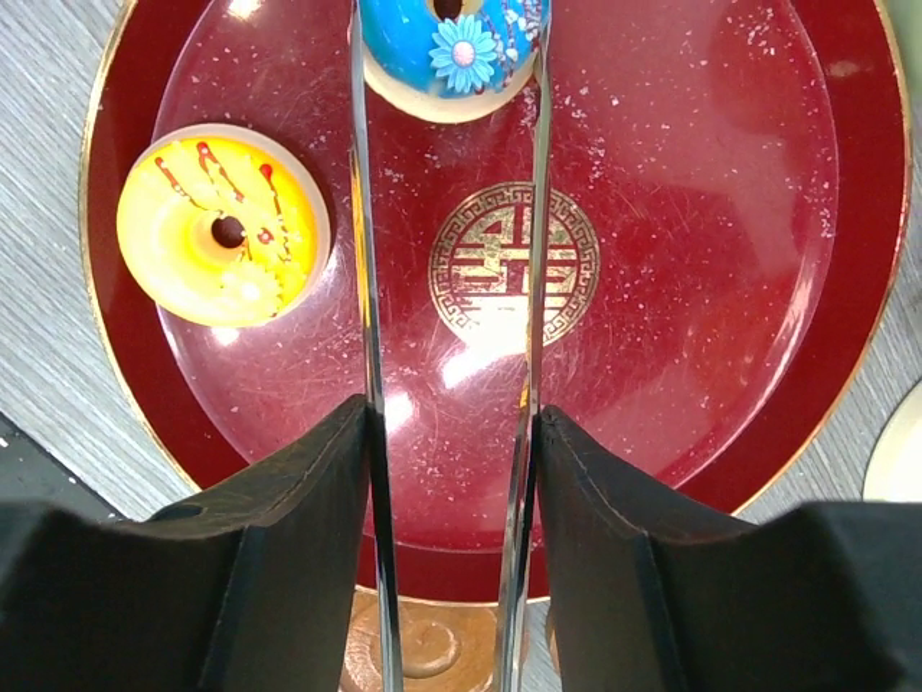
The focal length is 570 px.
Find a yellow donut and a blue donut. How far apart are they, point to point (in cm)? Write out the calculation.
Yellow donut: at (222, 215), depth ≈ 19.4 cm
Blue donut: at (458, 56), depth ≈ 16.2 cm
Gap across the image ≈ 9.0 cm
Depth gap = 19.4 - 16.2 = 3.2 cm
Total distance = √(gap across the image² + depth gap²) = √(9.0² + 3.2²) = 9.6 cm
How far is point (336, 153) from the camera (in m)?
0.203
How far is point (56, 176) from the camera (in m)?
0.198
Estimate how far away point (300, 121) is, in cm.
19.7
